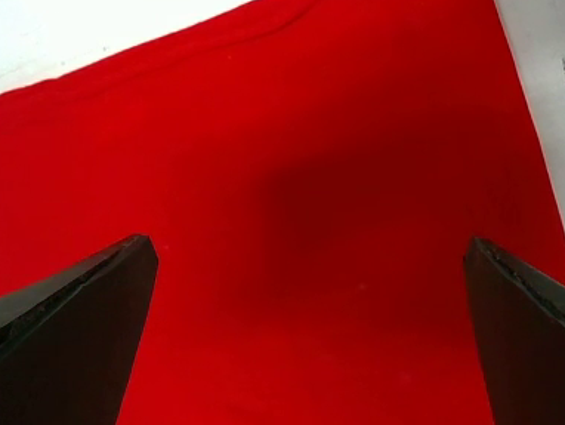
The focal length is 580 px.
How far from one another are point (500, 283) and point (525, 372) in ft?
0.070

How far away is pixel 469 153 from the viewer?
0.196m

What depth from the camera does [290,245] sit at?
219mm

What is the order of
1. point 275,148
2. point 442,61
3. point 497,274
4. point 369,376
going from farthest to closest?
point 369,376, point 275,148, point 442,61, point 497,274

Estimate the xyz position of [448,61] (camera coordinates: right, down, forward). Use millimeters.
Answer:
(55, -50, 186)

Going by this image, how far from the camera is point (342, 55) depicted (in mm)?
192

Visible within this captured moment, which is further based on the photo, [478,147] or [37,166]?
[37,166]

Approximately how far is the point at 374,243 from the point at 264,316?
5.3 centimetres

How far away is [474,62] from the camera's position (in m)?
0.185

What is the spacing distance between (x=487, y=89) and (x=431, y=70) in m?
0.020

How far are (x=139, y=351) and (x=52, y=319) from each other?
15.1cm

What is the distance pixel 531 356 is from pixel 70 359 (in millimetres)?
83

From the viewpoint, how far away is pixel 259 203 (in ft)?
0.705

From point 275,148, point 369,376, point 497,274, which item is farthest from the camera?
point 369,376

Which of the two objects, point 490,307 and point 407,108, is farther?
point 407,108

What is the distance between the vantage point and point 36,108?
0.217 meters

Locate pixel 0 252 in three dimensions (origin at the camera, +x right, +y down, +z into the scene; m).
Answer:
(-0.111, 0.016, 0.240)

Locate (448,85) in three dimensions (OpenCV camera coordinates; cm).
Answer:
(5.6, -4.3, 18.9)

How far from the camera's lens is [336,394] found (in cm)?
23.7

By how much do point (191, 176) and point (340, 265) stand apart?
0.211 ft

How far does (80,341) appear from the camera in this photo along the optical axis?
0.112 m

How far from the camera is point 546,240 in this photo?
20.2cm
